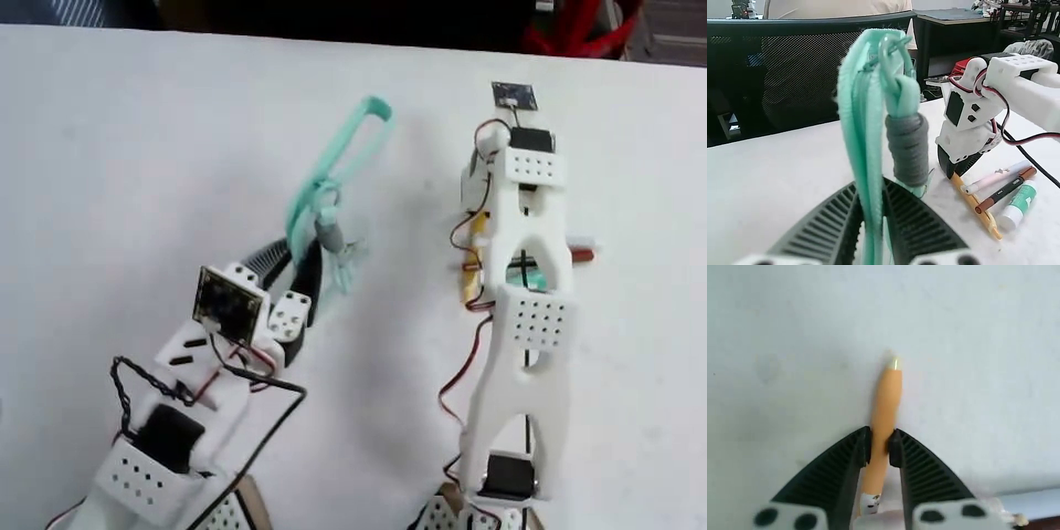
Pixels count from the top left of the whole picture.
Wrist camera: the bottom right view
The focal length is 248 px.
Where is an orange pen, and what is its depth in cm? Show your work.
Location: (886, 403)
Edges: (867, 513), (894, 357)
Span in pixels = √((894 - 867)² + (513 - 357)²) = 158 px
Physical span ≈ 8.4 cm
Depth = focal length · physical span / span in pixels = 248 · 8.4 / 158 = 13.2 cm
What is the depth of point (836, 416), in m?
0.131
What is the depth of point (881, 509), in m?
0.142
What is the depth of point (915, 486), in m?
0.092
